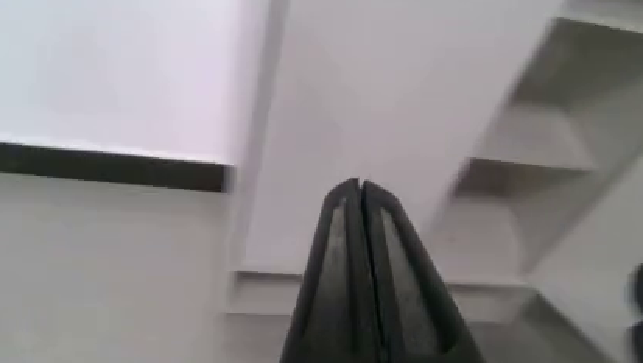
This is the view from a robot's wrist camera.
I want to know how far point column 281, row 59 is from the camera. Its depth is about 44.1 centimetres.
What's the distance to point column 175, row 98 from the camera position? About 75.6 centimetres from the camera.
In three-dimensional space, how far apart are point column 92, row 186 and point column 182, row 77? I'd say 26.9 centimetres.
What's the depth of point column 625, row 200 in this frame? Depth: 62.5 centimetres.
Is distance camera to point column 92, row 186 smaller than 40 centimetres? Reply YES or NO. NO
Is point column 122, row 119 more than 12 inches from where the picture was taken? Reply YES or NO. YES
